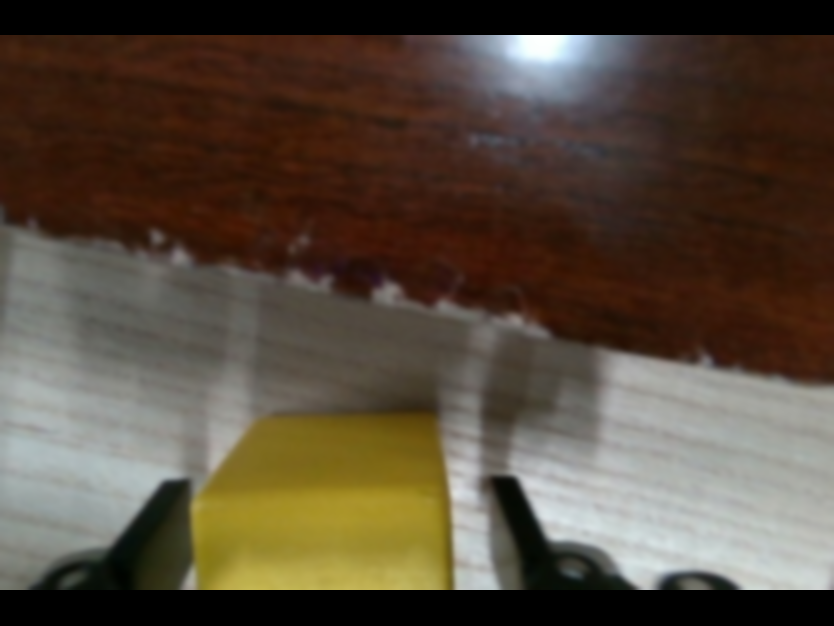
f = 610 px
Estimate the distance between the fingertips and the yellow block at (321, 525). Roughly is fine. 2in
